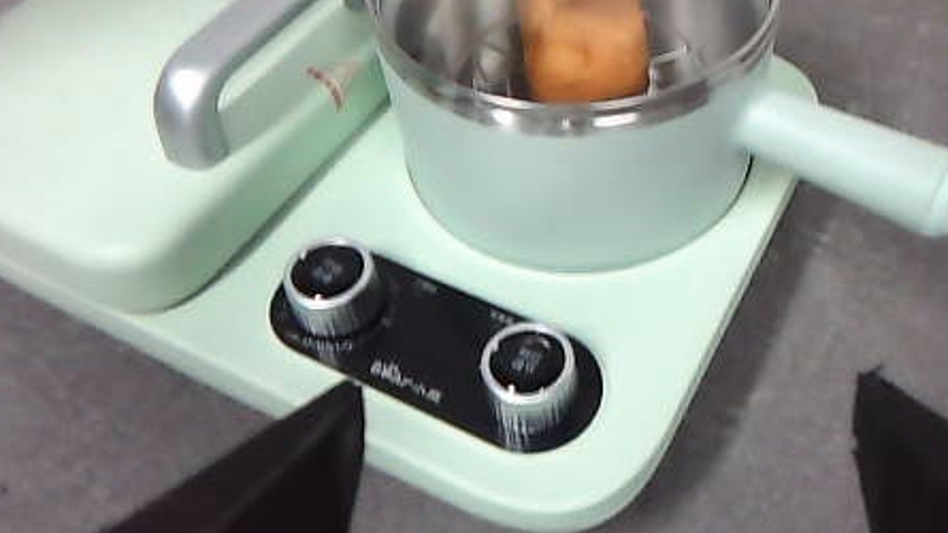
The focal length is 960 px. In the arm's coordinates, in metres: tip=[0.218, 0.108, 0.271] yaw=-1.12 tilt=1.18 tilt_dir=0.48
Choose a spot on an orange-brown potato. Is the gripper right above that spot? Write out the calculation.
Orange-brown potato: at (580, 37)
Where the gripper would land: below the picture
Offset right in the picture ≈ -0.018 m
Offset up in the picture ≈ 0.227 m
Picture right, in the arm's axes = (cos(yaw), sin(yaw)) = (cos(-1.12), sin(-1.12)) = (0.436, -0.900)
Picture up, in the arm's axes = (-sin(yaw), cos(yaw)) = (0.900, 0.436)
Move = offset right · picture right + offset up · picture up = -0.018 · (0.436, -0.900) + 0.227 · (0.900, 0.436) = (0.196, 0.115) m
New position = tip + move = (0.218, 0.108) + (0.196, 0.115) = (0.414, 0.223) m
Length of the move = √(0.196² + 0.115²) = 0.227 m
Lined up (within 0.02 m)? 0.227 ≥ 0.02, so no
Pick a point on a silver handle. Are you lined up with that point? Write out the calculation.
Silver handle: at (267, 7)
Where the gripper would land: below the picture
Offset right in the picture ≈ -0.142 m
Offset up in the picture ≈ 0.253 m
Picture right, in the arm's axes = (cos(yaw), sin(yaw)) = (cos(-1.12), sin(-1.12)) = (0.436, -0.900)
Picture up, in the arm's axes = (-sin(yaw), cos(yaw)) = (0.900, 0.436)
Move = offset right · picture right + offset up · picture up = -0.142 · (0.436, -0.900) + 0.253 · (0.900, 0.436) = (0.166, 0.238) m
New position = tip + move = (0.218, 0.108) + (0.166, 0.238) = (0.384, 0.346) m
Length of the move = √(0.166² + 0.238²) = 0.290 m
Lined up (within 0.02 m)? 0.290 ≥ 0.02, so no
